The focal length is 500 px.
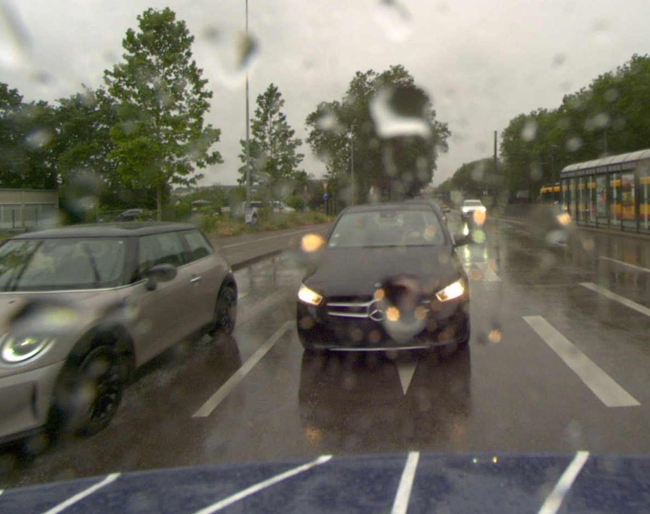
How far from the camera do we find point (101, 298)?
15.6 feet

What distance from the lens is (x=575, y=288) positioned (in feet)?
27.9

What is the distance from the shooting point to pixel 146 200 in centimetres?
6259

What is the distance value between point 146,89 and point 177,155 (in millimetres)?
2590

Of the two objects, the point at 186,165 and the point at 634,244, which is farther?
the point at 186,165

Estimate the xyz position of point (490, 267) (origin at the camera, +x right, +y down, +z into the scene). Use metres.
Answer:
(4.03, 0.28, 11.54)

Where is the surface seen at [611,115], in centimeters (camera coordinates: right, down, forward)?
(3421, -1667, 5310)

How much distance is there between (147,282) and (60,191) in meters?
56.9

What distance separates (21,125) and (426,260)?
68078 millimetres

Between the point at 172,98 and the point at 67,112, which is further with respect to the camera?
the point at 67,112

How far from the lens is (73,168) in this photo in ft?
188

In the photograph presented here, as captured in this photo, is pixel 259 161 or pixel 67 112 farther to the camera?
pixel 67 112

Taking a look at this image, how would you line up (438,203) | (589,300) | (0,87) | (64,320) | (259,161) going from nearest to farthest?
1. (64,320)
2. (589,300)
3. (438,203)
4. (259,161)
5. (0,87)

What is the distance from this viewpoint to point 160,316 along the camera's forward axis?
4827 mm

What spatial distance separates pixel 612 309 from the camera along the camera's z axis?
6.74 m

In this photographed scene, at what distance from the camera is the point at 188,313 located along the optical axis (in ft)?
17.8

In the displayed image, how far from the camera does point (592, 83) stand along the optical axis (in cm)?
6259

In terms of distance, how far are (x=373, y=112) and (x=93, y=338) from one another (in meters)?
52.8

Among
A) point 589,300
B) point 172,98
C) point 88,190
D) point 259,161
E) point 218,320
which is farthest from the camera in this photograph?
point 88,190

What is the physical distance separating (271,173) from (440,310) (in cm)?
2891

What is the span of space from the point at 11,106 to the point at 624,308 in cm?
7044

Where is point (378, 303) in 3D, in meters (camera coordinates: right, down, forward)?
(0.52, 0.41, 4.58)

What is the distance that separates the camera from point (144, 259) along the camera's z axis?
547cm
